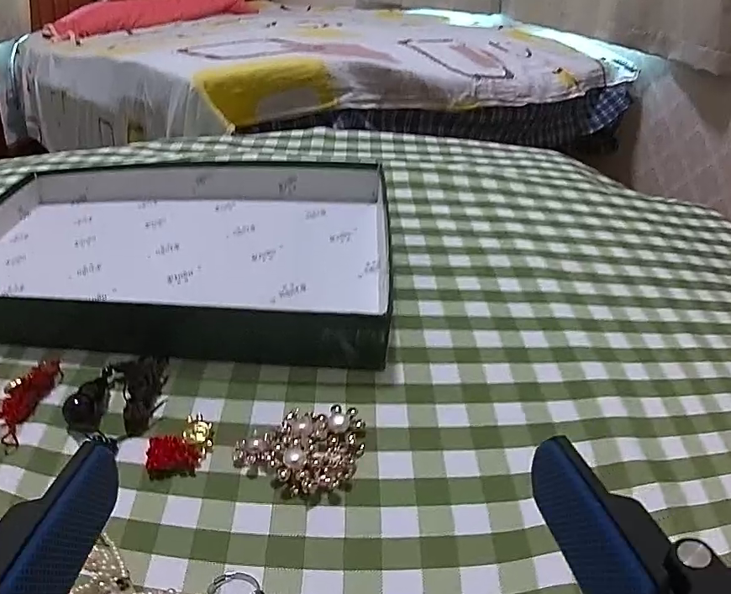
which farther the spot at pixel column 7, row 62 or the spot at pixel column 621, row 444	the spot at pixel column 7, row 62
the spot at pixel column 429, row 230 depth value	387 mm
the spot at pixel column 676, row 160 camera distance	1411 mm
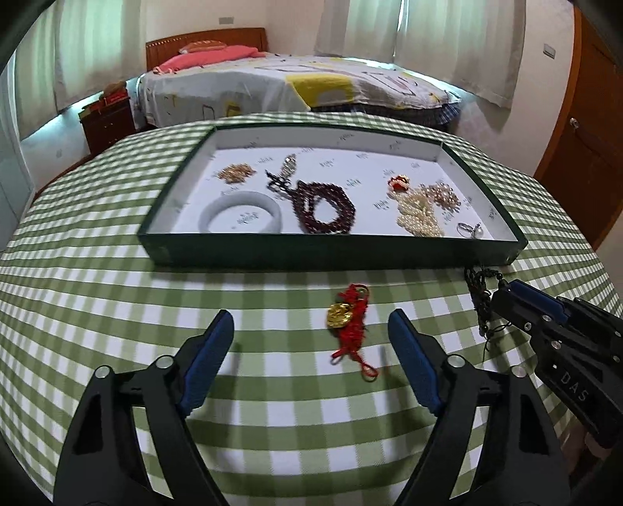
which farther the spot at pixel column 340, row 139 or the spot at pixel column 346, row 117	the spot at pixel column 346, row 117
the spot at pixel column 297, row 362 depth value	122 mm
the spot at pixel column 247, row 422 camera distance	96 mm
